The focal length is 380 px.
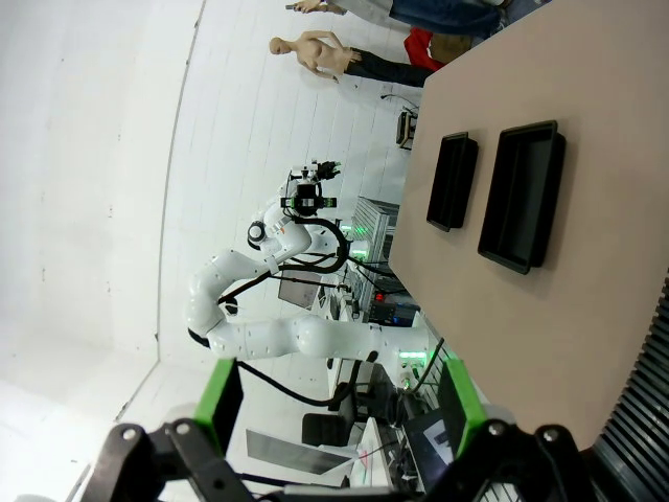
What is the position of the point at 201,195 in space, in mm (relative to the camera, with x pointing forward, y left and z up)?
(3636, 1374, 679)

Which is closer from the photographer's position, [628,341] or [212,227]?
[628,341]

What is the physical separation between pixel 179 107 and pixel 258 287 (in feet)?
6.780

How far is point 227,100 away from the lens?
3.401m

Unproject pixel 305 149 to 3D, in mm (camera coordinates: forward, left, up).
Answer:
(3561, 287, 1103)

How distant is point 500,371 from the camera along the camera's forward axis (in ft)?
1.536

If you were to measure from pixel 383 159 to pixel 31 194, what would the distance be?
4.183 metres

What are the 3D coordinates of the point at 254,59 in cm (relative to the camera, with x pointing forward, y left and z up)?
(329.8, 80.2, 201.5)

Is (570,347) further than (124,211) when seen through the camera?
No

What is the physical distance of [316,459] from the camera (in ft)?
4.007

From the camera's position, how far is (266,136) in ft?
11.525

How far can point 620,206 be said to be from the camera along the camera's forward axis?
291 mm

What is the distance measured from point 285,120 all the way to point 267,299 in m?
1.844

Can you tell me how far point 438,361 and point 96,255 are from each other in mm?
4091

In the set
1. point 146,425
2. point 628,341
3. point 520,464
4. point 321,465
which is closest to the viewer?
point 520,464

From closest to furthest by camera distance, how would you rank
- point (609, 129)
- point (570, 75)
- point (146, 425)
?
point (609, 129) < point (570, 75) < point (146, 425)

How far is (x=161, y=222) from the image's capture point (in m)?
3.663

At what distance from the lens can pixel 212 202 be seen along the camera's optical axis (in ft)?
12.010

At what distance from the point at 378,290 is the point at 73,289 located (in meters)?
3.774

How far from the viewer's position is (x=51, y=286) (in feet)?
12.305

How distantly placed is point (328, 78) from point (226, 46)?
43.85 inches

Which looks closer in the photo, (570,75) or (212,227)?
(570,75)

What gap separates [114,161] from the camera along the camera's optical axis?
3.442 m
